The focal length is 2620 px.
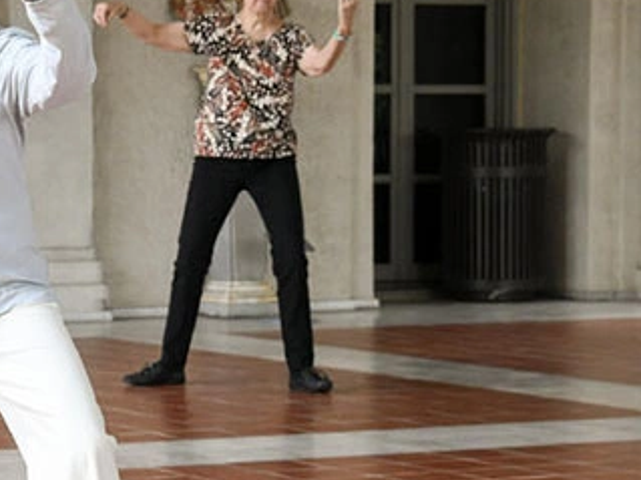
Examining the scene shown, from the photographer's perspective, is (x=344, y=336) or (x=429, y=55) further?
(x=429, y=55)

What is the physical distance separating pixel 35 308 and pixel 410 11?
11589 mm

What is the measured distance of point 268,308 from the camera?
14.9 metres

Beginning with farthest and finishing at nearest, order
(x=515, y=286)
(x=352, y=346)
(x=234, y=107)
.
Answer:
(x=515, y=286) > (x=352, y=346) > (x=234, y=107)

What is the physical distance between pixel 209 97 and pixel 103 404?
4.41ft

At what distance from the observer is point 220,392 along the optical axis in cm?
1087

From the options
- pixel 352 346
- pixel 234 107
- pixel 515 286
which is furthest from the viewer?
pixel 515 286

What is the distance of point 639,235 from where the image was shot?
1676 centimetres

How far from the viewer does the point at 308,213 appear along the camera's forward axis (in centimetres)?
1547

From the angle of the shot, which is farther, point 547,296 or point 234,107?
point 547,296

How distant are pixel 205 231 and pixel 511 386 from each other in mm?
1525

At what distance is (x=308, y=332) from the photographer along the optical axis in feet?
35.5

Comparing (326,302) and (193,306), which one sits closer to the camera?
(193,306)

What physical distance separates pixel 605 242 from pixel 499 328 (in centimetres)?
249

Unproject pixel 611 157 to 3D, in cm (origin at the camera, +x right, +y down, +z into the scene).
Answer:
(185, -52, 1666)

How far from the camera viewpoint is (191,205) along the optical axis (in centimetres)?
1084

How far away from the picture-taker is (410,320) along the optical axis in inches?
587

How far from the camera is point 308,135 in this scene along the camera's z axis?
1542 cm

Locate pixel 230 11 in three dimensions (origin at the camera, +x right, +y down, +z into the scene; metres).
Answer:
(-0.51, -1.29, 14.78)

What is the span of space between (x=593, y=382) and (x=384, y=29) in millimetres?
5626

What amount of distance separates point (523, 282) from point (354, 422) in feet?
22.2

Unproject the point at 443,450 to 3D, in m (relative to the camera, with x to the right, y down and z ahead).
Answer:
(0.42, 0.73, 9.04)

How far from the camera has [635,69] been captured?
16667mm
